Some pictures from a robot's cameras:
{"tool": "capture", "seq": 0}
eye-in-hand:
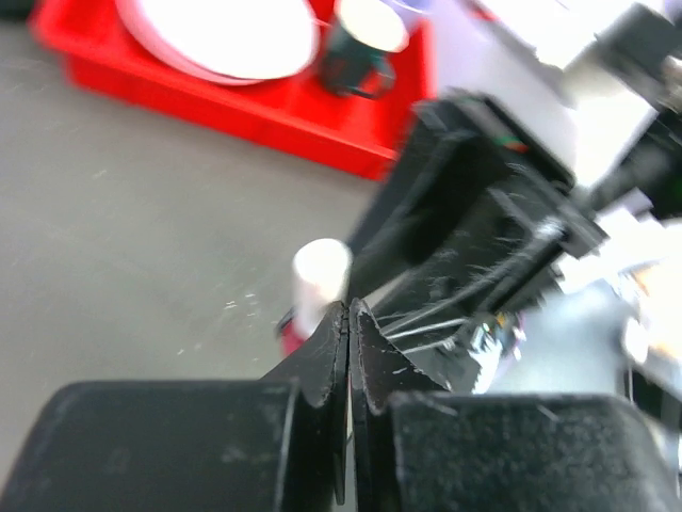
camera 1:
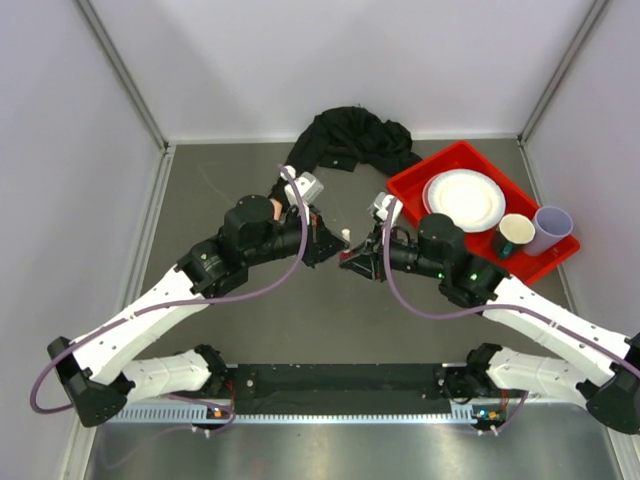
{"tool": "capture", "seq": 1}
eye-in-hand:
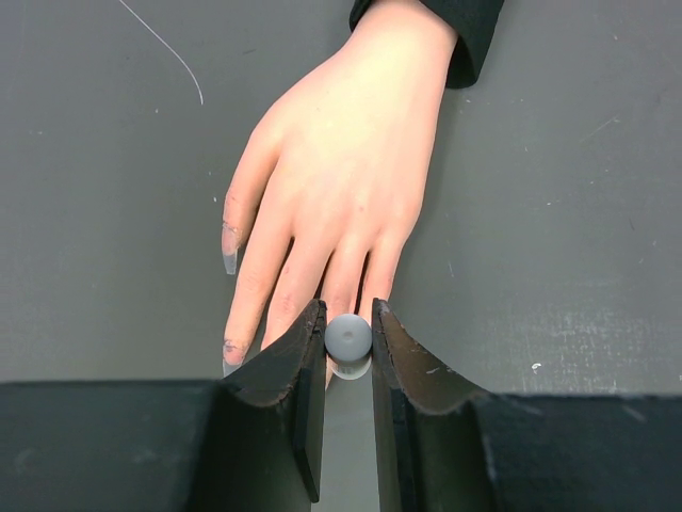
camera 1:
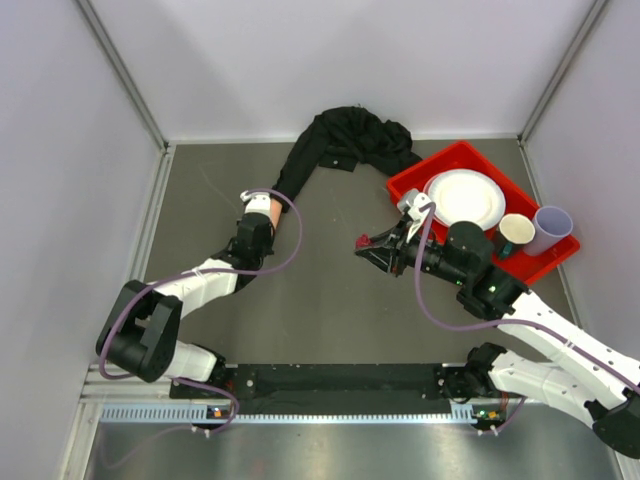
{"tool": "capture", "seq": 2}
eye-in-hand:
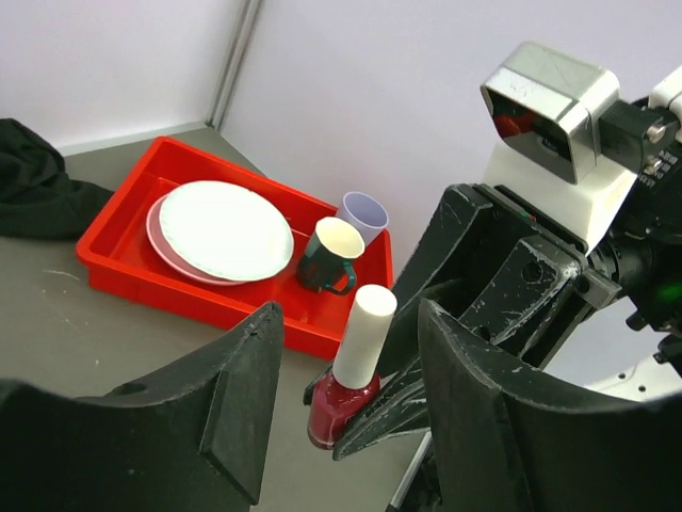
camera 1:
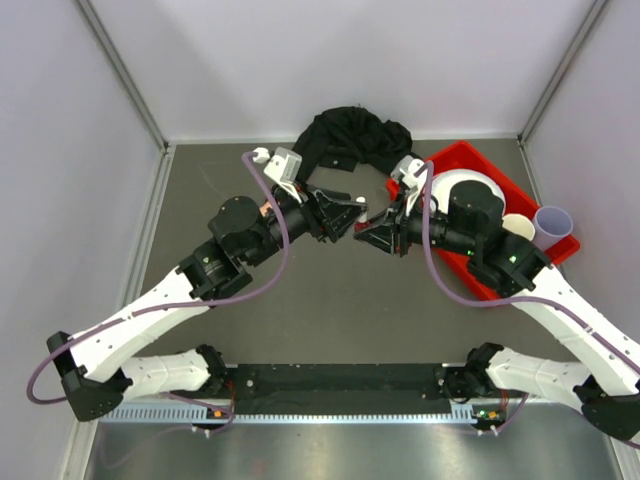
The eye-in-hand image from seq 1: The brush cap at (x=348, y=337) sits 123 millimeters from the camera.
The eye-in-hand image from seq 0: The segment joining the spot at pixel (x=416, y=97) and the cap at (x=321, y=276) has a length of 527 millimeters.
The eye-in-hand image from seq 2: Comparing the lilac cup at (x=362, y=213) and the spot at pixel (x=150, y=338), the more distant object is the lilac cup at (x=362, y=213).
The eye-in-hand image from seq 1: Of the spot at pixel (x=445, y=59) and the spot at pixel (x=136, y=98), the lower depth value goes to the spot at pixel (x=445, y=59).
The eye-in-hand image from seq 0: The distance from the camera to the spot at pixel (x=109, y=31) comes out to 474 millimeters.
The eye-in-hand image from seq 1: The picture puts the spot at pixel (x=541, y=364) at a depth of 198 millimeters.
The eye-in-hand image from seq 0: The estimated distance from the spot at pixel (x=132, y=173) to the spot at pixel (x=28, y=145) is 93 millimeters.
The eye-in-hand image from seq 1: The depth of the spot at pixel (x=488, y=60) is 218 millimeters.
